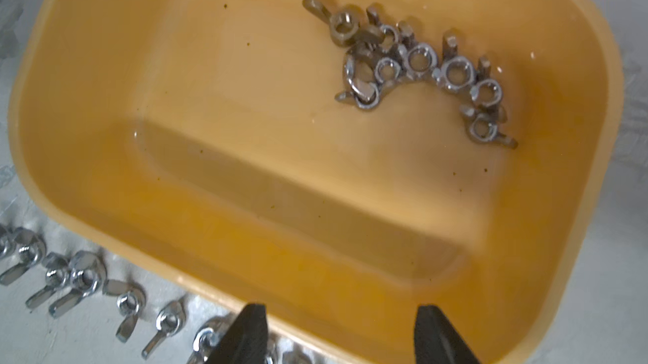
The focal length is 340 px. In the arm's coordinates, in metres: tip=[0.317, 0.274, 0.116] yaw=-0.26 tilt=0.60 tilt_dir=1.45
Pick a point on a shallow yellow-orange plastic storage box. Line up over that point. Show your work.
Shallow yellow-orange plastic storage box: pixel (40, 59)
Where the gripper would land: (357, 254)
Gap right in the image ≈ -0.145 m
Gap up in the image ≈ 0.089 m
Image right, in the arm's axes = (cos(yaw), sin(yaw)) = (cos(-0.26), sin(-0.26)) = (0.966, -0.257)
Image up, in the arm's axes = (-sin(yaw), cos(yaw)) = (0.257, 0.966)
Move = gap right · image right + gap up · image up = -0.145 · (0.966, -0.257) + 0.089 · (0.257, 0.966) = (-0.117, 0.123) m
New position = tip + move = (0.317, 0.274) + (-0.117, 0.123) = (0.200, 0.397) m
Length of the move = √((-0.117)² + 0.123²) = 0.170 m
Lined up before the move (within 0.02 m)? 0.170 ≥ 0.02, so no
